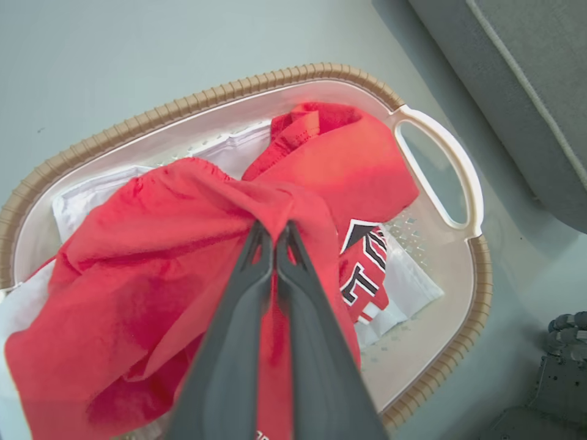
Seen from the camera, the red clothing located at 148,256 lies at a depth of 125 millimetres.
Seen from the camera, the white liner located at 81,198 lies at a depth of 171 millimetres.
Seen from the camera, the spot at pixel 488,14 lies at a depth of 350 millimetres.
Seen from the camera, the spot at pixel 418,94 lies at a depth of 459 millimetres.
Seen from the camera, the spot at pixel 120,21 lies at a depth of 324 millimetres.
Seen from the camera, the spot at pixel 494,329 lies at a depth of 426 millimetres.
